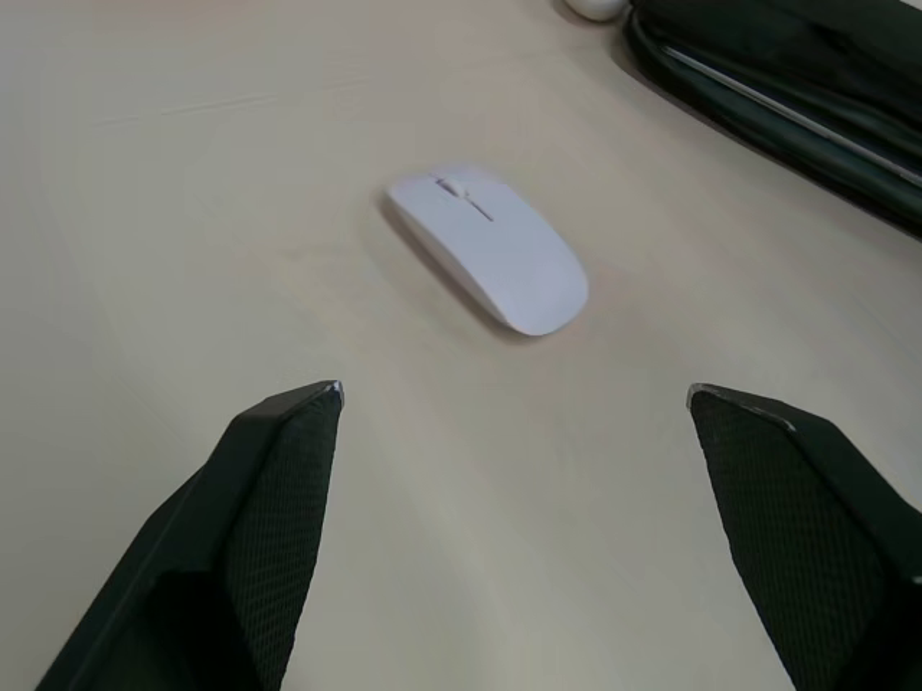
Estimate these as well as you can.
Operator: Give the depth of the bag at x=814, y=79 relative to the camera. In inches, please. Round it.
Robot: 16in
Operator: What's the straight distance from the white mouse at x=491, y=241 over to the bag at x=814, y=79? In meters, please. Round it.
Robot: 0.30m
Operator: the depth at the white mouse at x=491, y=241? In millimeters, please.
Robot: 273mm
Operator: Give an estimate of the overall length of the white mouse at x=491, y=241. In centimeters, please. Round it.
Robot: 11cm
